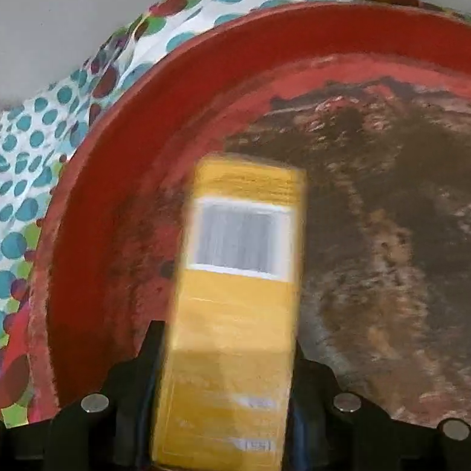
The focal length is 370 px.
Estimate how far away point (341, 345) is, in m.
0.131
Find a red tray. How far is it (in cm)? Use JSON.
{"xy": [465, 28], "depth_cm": 17.4}
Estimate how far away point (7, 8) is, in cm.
33.6
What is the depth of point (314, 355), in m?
0.131
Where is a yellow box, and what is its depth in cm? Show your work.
Location: (232, 317)
Edges: (169, 313), (296, 327)
Size in pixels = √((296 - 169)² + (327 - 313)²) = 128 px
Physical size ≈ 3.1 cm
Distance from the camera = focal length × physical size / size in pixels = 370 × 3.1 / 128 = 9.0 cm
